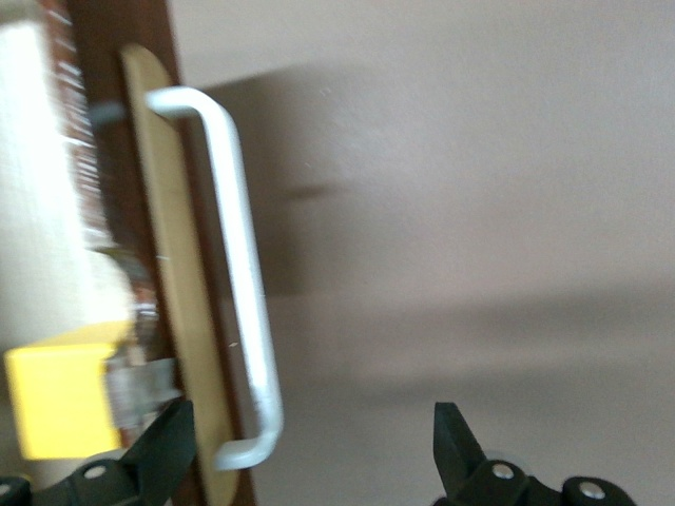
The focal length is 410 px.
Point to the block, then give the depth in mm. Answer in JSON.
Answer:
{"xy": [59, 395], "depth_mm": 171}

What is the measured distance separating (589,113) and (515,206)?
0.250 ft

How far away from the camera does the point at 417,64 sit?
28.8cm

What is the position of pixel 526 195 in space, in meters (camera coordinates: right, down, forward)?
(0.130, -0.043, 0.285)

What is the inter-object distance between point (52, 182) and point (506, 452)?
34.6cm

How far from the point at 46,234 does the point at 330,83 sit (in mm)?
207

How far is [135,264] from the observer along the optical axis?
14.7 centimetres

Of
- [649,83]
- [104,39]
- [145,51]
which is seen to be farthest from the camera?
[649,83]

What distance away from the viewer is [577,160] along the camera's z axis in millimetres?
277

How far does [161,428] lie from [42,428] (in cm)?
8.7

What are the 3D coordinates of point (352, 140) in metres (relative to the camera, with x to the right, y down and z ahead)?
(0.009, -0.087, 0.303)

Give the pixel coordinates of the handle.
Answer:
[240,265]

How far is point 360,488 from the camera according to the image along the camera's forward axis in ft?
1.092

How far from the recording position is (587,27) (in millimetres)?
266

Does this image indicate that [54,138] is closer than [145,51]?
No

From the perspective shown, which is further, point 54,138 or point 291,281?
point 291,281

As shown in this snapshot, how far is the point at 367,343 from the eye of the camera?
0.318m

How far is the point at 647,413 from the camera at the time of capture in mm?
287

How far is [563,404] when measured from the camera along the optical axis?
29.7 centimetres
